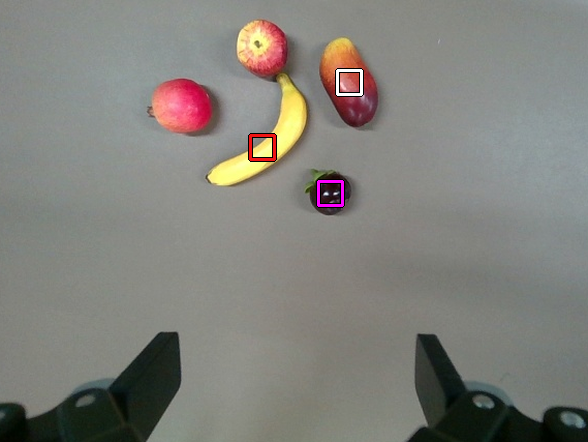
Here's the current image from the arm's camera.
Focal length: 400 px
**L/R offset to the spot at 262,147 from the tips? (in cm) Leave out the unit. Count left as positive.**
7.5

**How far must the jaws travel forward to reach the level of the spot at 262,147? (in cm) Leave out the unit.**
41.3

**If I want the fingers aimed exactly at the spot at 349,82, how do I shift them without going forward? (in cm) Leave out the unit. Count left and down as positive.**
-4.6, -19.0

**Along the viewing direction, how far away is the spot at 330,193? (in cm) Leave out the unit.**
55.6

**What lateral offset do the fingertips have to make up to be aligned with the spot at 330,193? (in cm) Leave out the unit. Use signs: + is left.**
-2.0

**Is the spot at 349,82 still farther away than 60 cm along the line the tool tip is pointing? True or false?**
false

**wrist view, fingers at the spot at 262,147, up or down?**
up

